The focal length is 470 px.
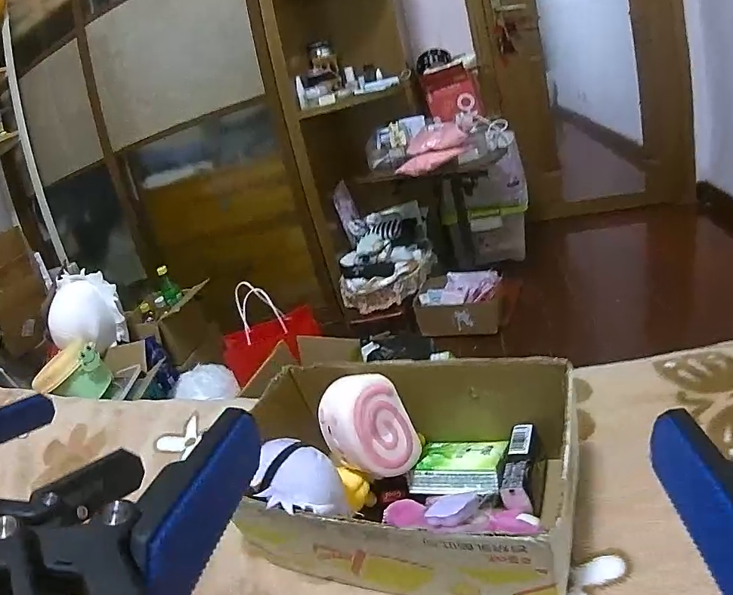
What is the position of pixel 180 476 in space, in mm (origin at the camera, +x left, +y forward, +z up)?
(39, 84, -35)

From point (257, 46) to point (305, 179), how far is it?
420 mm

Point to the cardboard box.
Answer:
[427, 559]

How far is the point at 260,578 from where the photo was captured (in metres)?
0.332

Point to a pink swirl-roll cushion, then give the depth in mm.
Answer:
(372, 426), 326 mm

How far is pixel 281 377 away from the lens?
1.296ft

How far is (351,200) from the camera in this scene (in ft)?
5.117

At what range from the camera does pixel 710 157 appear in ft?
5.054

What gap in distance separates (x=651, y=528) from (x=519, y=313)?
115.6cm

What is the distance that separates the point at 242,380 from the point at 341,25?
1108 mm

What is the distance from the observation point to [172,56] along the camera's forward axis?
1.217 metres

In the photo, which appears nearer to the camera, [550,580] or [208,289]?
[550,580]

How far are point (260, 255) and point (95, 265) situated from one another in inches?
33.48

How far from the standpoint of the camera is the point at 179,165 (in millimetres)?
1491

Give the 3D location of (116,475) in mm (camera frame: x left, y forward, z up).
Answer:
(103, 158, -70)

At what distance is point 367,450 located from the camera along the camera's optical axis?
0.321 m

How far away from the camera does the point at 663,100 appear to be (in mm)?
1513

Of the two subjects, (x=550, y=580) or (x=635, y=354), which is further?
(x=635, y=354)

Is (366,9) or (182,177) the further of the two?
(182,177)
